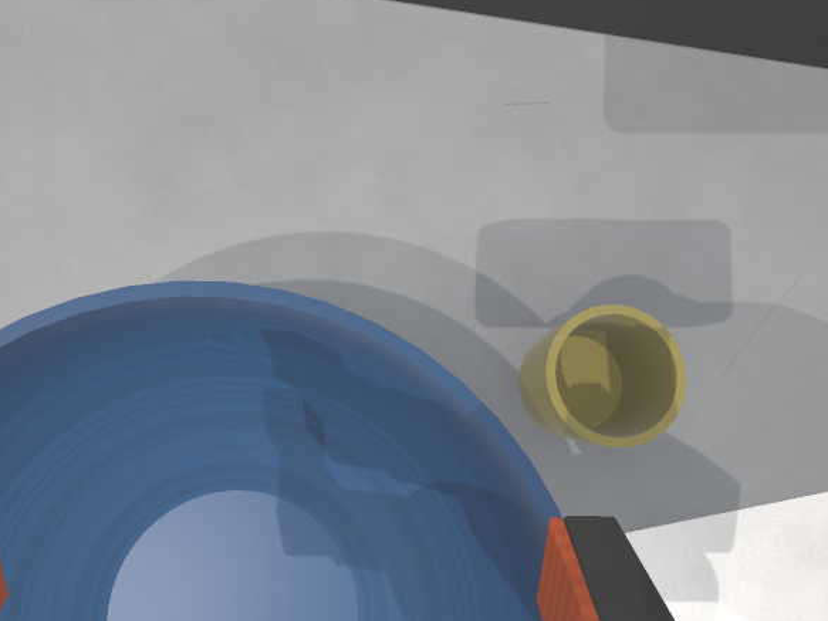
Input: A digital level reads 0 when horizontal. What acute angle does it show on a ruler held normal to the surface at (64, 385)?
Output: 32 degrees
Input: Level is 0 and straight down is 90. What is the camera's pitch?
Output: 79 degrees
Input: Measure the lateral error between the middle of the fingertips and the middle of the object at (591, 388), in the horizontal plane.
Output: 8.4 centimetres
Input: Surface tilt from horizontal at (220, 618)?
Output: 0 degrees
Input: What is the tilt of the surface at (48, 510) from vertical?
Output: 54 degrees
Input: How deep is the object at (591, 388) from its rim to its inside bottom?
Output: 3.2 centimetres
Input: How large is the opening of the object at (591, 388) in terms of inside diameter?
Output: 3.2 centimetres
